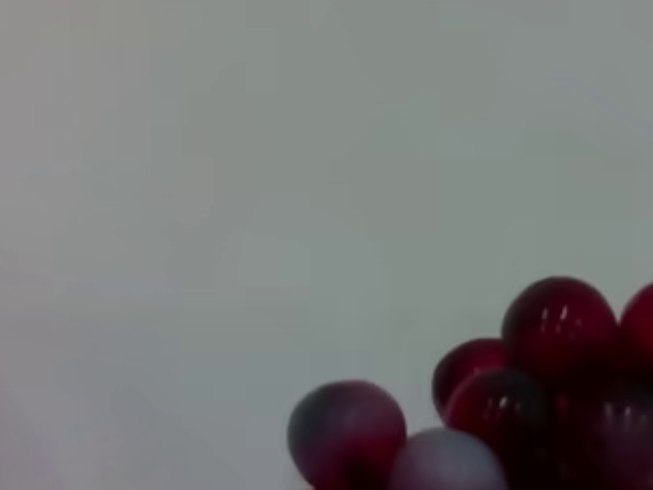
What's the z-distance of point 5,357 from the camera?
Estimated at 27.5 cm.

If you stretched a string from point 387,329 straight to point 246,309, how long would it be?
About 3.4 cm apart.

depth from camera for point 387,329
Somewhere near 28.6 cm.

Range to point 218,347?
28.0 cm or so.

